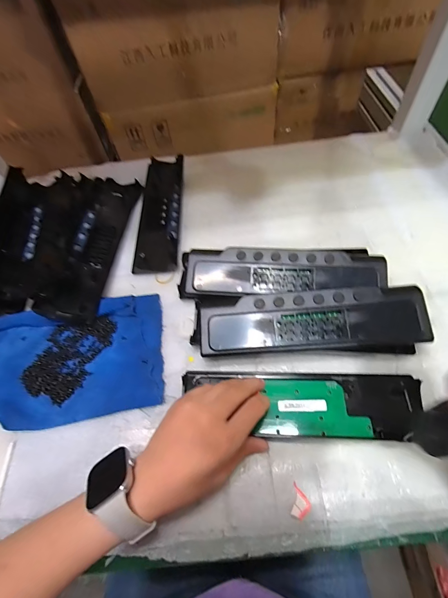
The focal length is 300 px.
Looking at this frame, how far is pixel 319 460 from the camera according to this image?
0.969 ft

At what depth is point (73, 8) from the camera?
69.3 centimetres

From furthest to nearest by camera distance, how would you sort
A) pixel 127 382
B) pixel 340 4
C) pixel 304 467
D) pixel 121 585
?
pixel 340 4
pixel 121 585
pixel 127 382
pixel 304 467

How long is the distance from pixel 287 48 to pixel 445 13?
0.56 m

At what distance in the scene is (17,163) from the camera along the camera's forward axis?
1.15 metres

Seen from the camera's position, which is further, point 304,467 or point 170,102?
point 170,102

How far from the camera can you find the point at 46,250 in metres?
0.39

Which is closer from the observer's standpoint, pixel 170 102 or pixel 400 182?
pixel 400 182

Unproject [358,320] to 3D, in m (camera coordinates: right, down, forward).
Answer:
(0.145, 0.023, 0.322)

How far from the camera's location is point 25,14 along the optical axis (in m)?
0.83

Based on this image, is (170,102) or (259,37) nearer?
(259,37)

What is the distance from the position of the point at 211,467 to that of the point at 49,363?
0.782 ft

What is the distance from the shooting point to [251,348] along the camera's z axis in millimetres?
326

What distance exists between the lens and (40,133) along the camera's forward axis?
3.666 feet

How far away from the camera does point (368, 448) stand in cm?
29.4

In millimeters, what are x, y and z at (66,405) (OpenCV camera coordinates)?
(-176, 119, 334)

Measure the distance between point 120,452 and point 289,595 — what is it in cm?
31.3

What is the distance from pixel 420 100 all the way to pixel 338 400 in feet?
1.64

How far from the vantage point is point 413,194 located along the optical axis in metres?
0.45

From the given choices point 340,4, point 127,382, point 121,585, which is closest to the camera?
point 127,382

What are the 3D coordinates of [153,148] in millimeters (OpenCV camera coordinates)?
(-245, -521, 1032)

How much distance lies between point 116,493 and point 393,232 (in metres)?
0.45

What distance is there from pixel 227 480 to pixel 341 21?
3.649 feet
